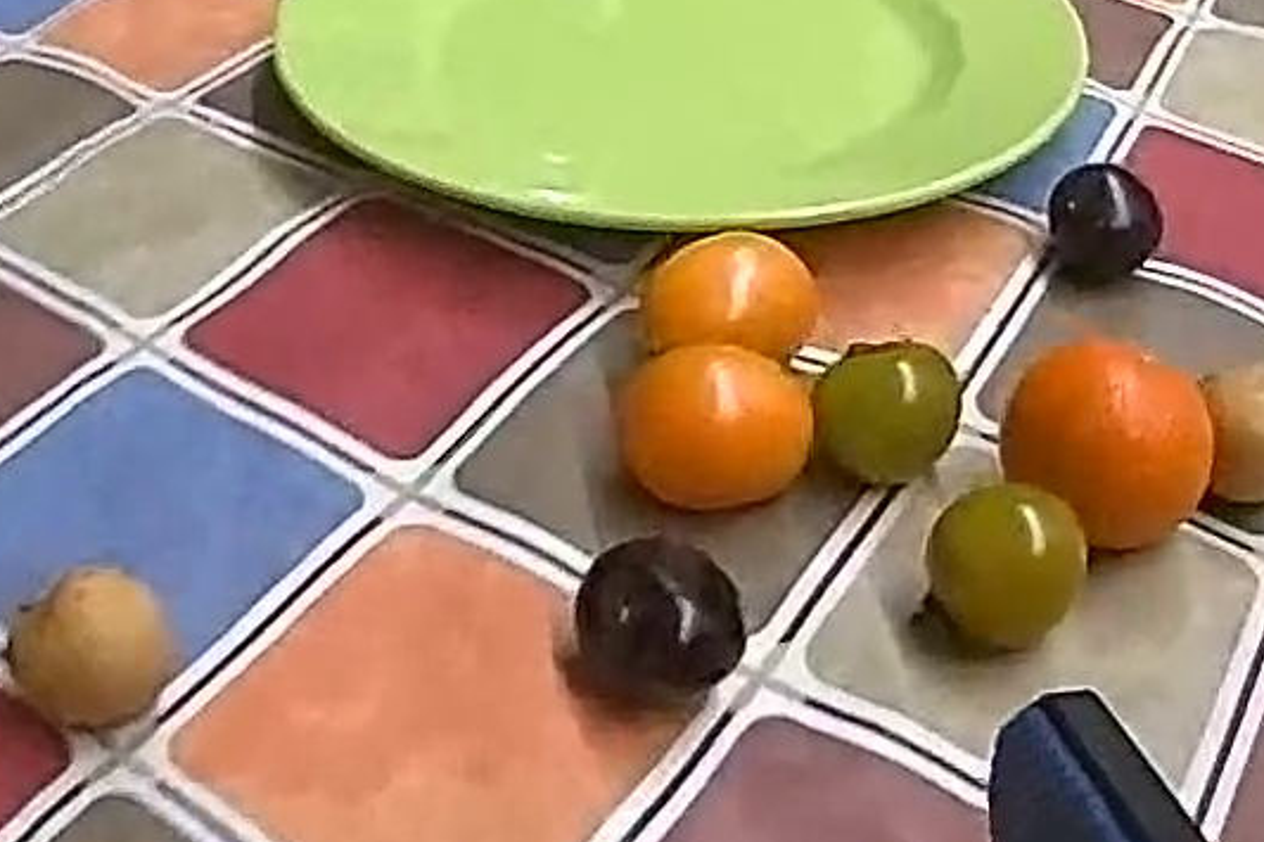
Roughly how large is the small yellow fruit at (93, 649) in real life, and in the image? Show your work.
True size ≈ 2.5 cm
Opposite edges: (39, 595), (150, 706)
Size in pixels = √((150 - 39)² + (706 - 595)²) = 157 px
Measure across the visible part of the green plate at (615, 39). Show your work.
True size ≈ 21.6 cm
Opposite edges: (279, 27), (1084, 62)
Size in pixels = √((1084 - 279)² + (62 - 27)²) = 806 px
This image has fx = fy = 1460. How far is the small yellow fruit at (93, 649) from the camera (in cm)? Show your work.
Depth = focal length × true size / size in pixels = 1460 × 2.5 / 157 = 23.2 cm
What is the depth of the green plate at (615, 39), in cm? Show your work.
Depth = focal length × true size / size in pixels = 1460 × 21.6 / 806 = 39.1 cm
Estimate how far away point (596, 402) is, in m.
0.290
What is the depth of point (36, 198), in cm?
36.9
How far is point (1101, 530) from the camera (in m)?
0.233
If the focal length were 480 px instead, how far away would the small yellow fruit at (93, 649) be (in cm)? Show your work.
Depth = focal length × true size / size in pixels = 480 × 2.5 / 157 = 7.6 cm
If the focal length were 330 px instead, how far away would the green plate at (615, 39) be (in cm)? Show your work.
Depth = focal length × true size / size in pixels = 330 × 21.6 / 806 = 8.8 cm
